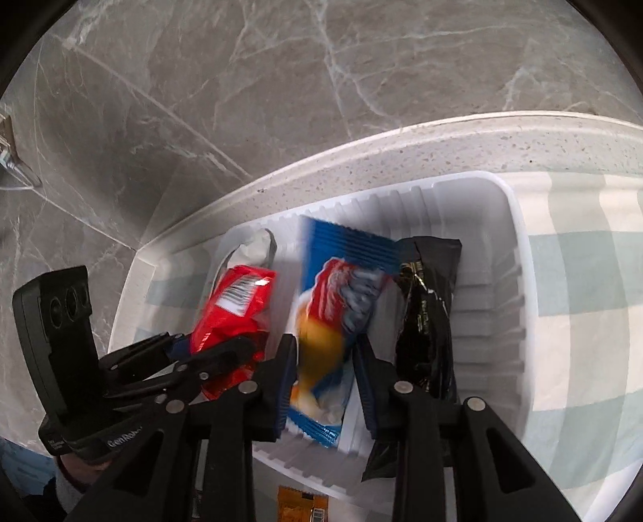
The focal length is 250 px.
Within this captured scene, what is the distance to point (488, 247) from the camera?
130 millimetres

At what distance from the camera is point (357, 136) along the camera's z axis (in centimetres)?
14.8

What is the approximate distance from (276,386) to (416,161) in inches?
5.92

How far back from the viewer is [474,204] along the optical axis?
130mm

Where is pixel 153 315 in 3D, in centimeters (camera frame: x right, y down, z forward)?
(-32.2, 7.2, 38.3)

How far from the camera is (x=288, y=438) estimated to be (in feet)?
0.485

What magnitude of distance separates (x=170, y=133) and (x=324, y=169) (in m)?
0.140

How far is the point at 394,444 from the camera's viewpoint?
9.5 cm

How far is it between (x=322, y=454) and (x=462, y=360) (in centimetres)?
10.6

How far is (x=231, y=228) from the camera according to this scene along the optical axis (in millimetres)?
253

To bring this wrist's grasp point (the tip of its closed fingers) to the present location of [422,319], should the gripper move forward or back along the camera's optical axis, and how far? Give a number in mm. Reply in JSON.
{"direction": "back", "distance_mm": 22}

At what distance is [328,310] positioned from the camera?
0.363 feet

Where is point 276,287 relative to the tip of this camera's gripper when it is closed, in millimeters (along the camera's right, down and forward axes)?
(-44, -27, 93)

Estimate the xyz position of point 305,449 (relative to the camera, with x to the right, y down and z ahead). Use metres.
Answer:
(-0.012, 0.116, 0.135)

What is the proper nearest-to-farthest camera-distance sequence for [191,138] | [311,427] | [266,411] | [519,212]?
[266,411], [519,212], [311,427], [191,138]

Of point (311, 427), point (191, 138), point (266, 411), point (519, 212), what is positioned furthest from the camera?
point (191, 138)

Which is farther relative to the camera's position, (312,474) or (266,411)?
(312,474)

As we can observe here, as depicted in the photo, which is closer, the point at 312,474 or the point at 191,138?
the point at 312,474

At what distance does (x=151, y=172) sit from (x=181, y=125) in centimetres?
9.5

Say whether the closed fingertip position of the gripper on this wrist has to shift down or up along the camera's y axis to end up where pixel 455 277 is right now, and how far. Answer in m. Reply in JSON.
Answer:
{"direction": "up", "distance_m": 0.036}

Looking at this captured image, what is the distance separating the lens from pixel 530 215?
11.7 cm

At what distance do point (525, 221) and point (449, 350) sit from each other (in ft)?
0.355

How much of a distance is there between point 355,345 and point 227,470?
0.079 metres

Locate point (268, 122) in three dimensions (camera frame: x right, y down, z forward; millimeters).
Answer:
(-38, -109, 145)

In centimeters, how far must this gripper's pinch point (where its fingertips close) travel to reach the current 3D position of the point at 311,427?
5.9

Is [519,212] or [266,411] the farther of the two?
[519,212]

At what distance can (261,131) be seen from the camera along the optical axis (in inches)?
6.09
